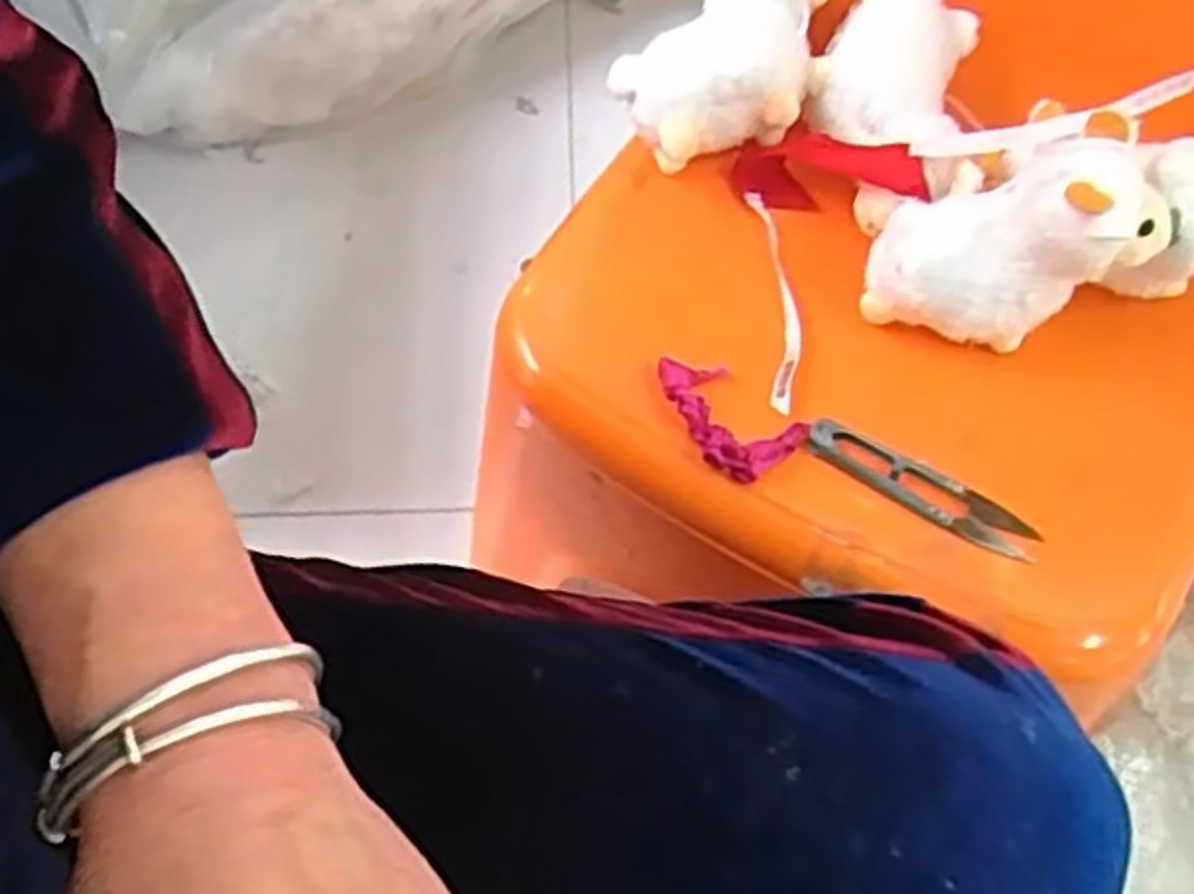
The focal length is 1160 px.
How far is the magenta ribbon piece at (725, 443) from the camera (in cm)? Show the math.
Endpoints: (657, 364), (792, 453)
Real size ≈ 7.0 cm
Size in pixels = √((792 - 657)² + (453 - 364)²) = 162 px
Distance from the camera = focal length × real size / size in pixels = 1160 × 7.0 / 162 = 50.1 cm
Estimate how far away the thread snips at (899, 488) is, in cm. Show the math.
Endpoints: (811, 423), (1034, 541)
Real size ≈ 10.9 cm
Size in pixels = √((1034 - 811)² + (541 - 423)²) = 252 px
Distance from the camera = focal length × real size / size in pixels = 1160 × 10.9 / 252 = 50.2 cm
